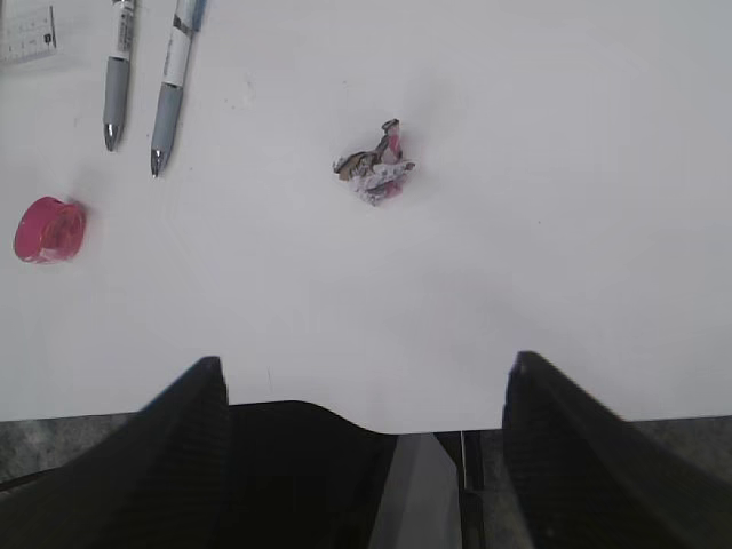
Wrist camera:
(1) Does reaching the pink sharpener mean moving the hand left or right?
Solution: For the pink sharpener, it's left.
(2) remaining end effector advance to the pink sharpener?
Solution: Looks like 8.6 in.
